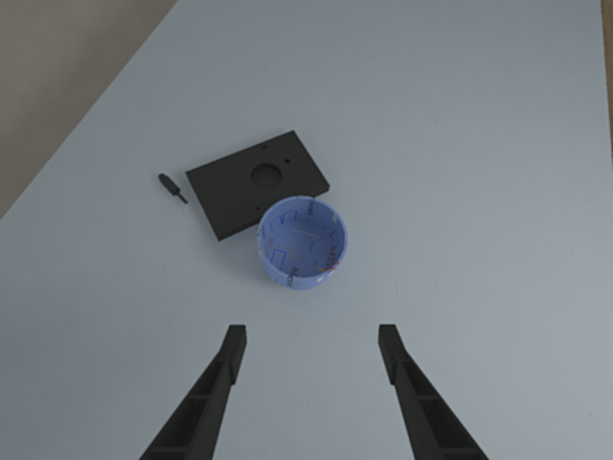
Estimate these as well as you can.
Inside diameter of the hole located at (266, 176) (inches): 1.4
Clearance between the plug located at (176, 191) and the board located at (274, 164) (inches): 0.4
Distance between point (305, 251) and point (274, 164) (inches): 4.1
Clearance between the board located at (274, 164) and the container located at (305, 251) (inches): 0.4
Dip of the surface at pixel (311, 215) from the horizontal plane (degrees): 87
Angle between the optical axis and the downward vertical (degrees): 23
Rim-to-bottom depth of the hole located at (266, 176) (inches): 0.4
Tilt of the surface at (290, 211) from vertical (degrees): 2
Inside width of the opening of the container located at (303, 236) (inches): 3.0
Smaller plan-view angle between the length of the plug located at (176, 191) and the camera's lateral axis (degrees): 45
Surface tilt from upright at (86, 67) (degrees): 0
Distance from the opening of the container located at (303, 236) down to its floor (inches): 1.8
